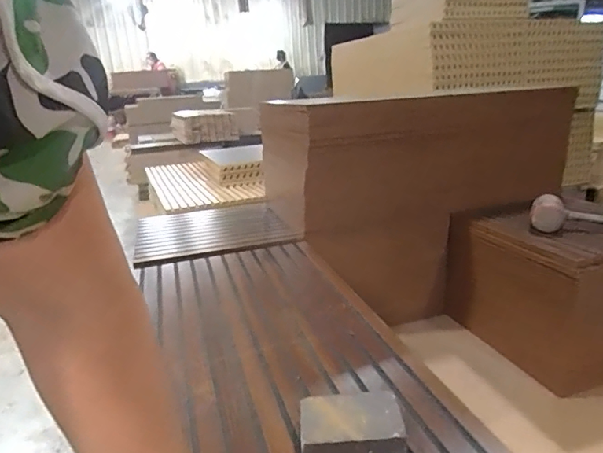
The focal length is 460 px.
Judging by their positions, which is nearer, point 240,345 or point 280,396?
point 280,396

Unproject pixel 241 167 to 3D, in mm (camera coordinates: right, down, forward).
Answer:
(-274, -270, 2146)

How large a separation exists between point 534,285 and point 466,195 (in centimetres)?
33.3

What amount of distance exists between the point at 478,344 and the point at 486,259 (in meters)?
0.22

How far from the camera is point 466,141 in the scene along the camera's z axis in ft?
3.71

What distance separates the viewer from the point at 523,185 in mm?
1195

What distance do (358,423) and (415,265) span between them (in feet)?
2.50

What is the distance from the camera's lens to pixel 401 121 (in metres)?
1.01

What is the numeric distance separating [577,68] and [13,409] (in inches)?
104.72

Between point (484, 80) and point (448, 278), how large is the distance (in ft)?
4.37

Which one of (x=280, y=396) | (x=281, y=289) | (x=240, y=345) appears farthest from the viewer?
(x=281, y=289)

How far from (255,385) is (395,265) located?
0.70m

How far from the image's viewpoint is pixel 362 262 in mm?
1206

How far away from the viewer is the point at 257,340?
2.129 feet

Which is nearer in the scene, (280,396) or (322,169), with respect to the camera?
(280,396)

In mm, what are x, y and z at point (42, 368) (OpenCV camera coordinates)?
(-155, 85, 280)

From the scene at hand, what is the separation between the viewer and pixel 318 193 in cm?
112.0

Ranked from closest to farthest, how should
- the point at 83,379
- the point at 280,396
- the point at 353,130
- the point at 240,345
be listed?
the point at 83,379 → the point at 280,396 → the point at 240,345 → the point at 353,130

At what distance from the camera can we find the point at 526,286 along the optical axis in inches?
38.83

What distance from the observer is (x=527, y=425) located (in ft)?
2.83

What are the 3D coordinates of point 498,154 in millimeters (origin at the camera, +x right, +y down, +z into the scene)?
(507, -185, 1167)

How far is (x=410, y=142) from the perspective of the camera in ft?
3.32
